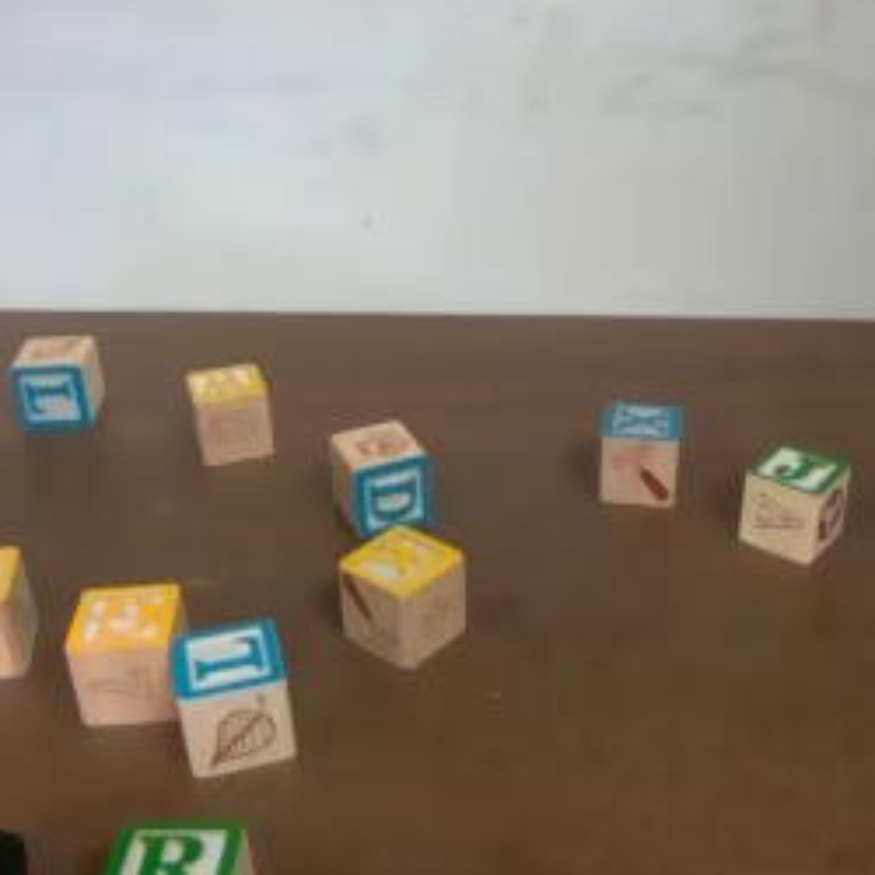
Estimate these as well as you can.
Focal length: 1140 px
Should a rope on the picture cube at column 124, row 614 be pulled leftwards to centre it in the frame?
no
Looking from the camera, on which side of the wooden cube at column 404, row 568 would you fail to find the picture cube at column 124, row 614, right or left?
right
